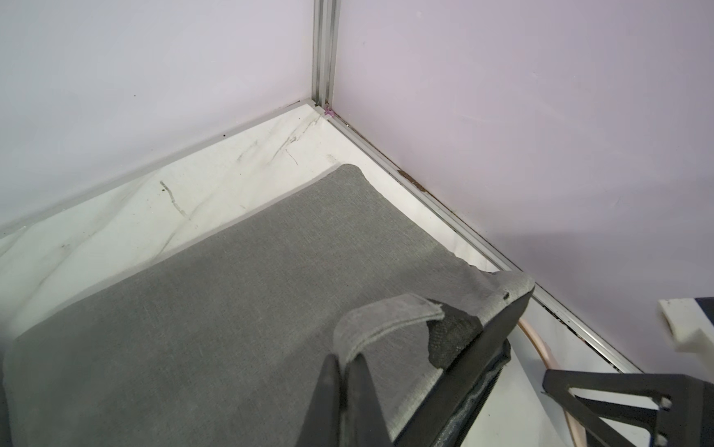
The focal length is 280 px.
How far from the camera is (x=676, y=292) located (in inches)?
13.12

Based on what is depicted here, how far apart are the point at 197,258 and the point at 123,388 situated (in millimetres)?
120

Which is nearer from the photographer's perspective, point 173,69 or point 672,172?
point 672,172

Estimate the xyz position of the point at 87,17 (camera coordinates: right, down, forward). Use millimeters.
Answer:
(-281, -201, 272)

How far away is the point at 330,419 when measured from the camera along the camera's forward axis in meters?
0.063

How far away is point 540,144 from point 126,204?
537mm

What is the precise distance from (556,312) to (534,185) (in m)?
0.165

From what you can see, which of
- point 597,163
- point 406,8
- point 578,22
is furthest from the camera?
point 406,8

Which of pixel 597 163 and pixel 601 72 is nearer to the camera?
pixel 601 72

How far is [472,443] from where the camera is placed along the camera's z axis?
11.11 inches

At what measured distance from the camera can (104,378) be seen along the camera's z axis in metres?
0.229

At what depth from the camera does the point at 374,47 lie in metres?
0.443

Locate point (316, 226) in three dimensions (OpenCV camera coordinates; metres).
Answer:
(-0.051, 0.003, 0.346)

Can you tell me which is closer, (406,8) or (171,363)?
(171,363)

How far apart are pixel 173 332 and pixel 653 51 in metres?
0.502

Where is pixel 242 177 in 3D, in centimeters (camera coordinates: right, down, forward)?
(-17.2, -6.6, 40.6)

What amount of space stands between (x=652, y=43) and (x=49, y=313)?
0.625 metres

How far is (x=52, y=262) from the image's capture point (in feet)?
0.983

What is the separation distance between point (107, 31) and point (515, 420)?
1.931 feet

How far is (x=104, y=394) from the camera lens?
0.223m

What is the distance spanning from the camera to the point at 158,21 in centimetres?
31.6

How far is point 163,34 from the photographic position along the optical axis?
0.327 m

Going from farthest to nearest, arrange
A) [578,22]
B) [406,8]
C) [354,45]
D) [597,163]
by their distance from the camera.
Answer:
1. [354,45]
2. [406,8]
3. [597,163]
4. [578,22]
